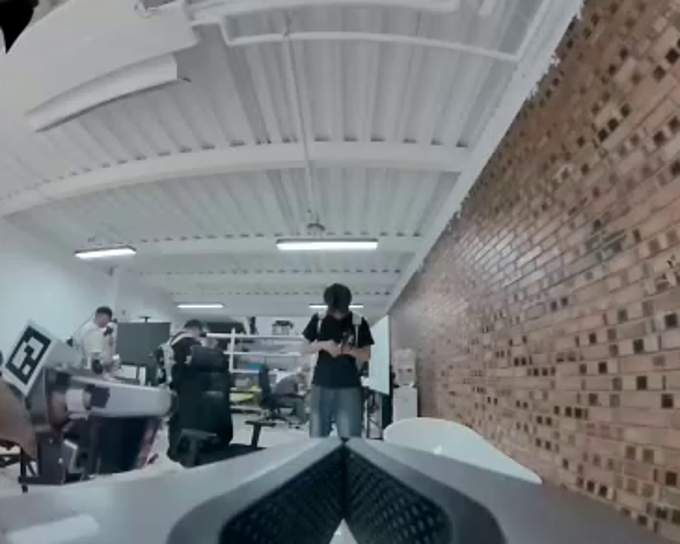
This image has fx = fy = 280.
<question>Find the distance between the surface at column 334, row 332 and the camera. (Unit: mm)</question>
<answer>2001 mm.</answer>
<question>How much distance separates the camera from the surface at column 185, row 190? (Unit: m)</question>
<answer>2.84 m.</answer>
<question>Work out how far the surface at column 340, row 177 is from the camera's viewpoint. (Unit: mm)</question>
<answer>2755 mm.</answer>
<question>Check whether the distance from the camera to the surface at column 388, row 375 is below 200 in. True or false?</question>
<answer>True.</answer>
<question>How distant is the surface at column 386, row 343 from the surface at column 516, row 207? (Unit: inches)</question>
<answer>74 in.</answer>
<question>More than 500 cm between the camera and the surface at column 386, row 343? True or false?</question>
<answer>False.</answer>
